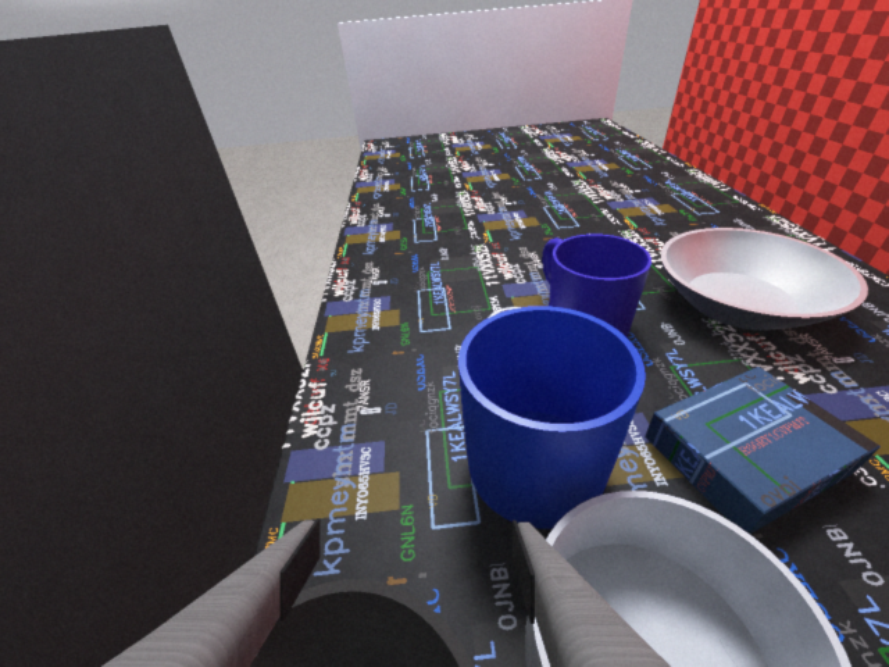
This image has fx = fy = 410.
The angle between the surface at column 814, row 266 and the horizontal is 54°.
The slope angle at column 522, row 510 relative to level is 87°.
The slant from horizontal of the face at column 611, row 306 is 88°.
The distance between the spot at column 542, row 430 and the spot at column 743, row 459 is 5.3 inches.
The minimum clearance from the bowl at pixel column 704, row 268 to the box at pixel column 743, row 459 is 1.8 inches.
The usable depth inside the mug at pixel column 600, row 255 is 2.5 inches.
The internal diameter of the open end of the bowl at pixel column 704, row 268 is 5.3 inches.
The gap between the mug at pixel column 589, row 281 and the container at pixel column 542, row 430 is 2.9 inches.
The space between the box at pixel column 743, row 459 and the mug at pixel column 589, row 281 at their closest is 3.1 inches.
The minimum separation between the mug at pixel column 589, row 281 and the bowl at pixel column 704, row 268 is 1.3 inches.
